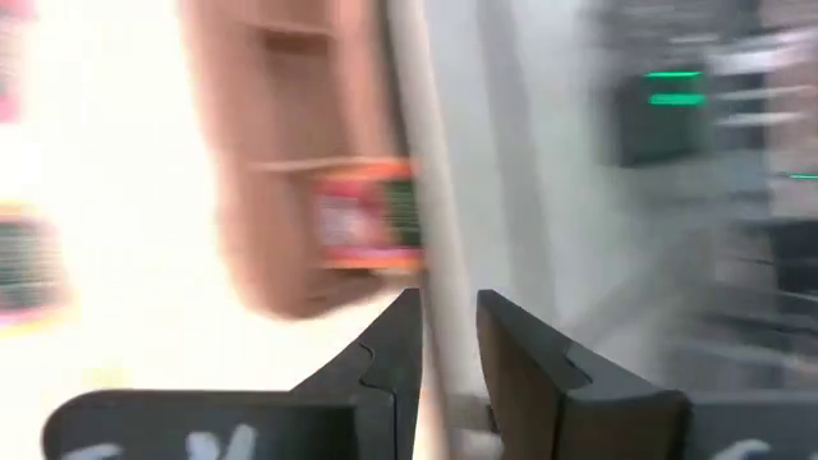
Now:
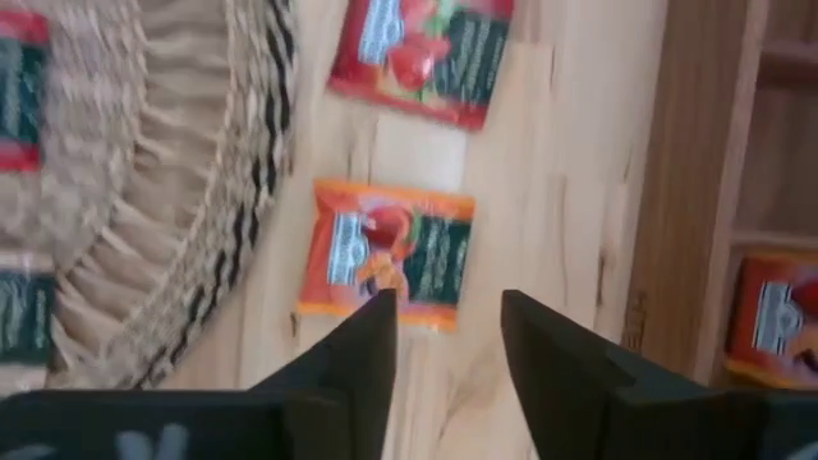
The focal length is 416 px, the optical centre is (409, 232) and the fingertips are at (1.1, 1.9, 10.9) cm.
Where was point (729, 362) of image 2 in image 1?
[326, 262]
